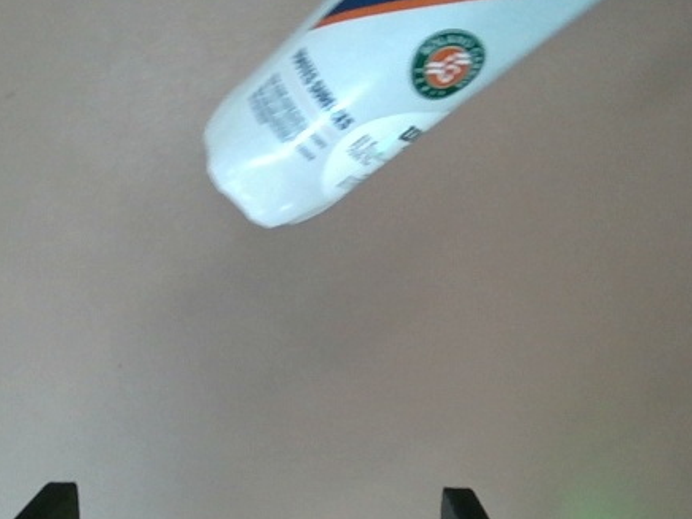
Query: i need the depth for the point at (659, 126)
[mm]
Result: approximately 320 mm
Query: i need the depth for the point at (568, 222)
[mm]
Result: approximately 354 mm
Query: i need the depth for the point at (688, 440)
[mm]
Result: approximately 429 mm
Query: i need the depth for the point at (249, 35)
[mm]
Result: approximately 321 mm
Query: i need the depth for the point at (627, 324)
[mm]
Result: approximately 385 mm
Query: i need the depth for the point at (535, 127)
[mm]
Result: approximately 328 mm
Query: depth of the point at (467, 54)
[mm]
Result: approximately 244 mm
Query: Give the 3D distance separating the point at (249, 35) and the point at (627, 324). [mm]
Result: approximately 278 mm
